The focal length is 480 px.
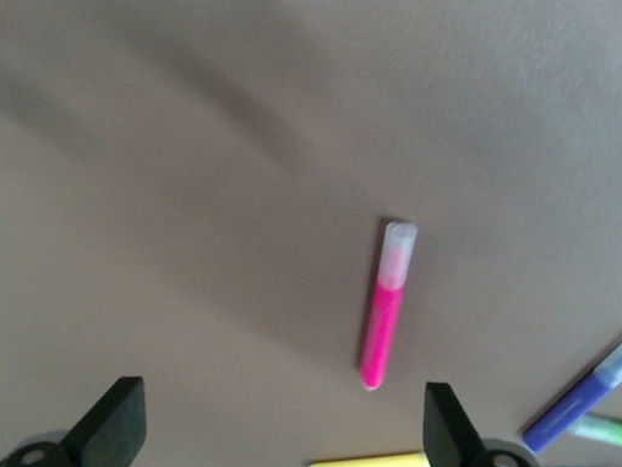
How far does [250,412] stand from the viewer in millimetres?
356

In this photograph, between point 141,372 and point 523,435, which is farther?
point 523,435

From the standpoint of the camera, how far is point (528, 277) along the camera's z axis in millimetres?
259

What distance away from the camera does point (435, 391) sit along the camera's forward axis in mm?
140

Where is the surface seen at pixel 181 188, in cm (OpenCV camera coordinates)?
(-6.4, -2.2, 23.4)

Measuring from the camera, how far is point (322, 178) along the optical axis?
0.227 m

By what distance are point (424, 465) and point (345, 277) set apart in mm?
208

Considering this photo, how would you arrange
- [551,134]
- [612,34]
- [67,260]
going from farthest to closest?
[67,260], [551,134], [612,34]

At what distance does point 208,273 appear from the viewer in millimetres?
269

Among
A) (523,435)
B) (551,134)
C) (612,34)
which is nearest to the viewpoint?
(612,34)

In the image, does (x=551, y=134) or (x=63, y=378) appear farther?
(x=63, y=378)

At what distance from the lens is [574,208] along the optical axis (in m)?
0.230

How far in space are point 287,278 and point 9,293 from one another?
0.172m

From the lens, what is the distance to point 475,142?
21.1 cm

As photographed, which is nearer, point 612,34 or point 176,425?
point 612,34

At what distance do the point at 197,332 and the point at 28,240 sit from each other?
0.110m

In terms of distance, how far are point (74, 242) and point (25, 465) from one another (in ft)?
0.581

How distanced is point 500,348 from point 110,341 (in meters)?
0.251

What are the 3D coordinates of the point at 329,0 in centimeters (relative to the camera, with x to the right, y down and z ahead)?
(0.7, -8.8, 17.8)

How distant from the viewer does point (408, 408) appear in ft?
1.128

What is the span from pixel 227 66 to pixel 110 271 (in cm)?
14.3

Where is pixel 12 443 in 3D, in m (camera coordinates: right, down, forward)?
(-0.256, 0.179, 0.406)

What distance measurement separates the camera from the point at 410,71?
0.633ft
